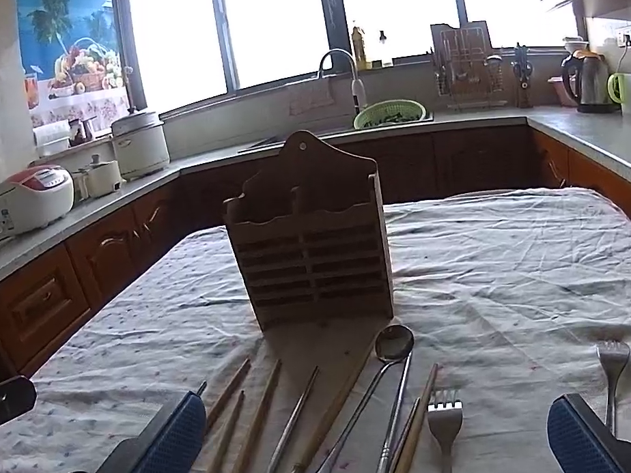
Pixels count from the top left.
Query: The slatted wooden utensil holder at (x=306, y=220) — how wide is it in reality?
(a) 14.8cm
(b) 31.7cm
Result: (a)
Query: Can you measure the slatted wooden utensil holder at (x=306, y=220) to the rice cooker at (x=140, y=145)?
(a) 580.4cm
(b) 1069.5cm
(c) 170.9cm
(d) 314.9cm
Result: (c)
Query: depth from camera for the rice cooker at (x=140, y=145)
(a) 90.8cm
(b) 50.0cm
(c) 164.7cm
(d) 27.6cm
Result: (c)
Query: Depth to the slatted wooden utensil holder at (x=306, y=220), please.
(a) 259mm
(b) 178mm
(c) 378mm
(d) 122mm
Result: (c)
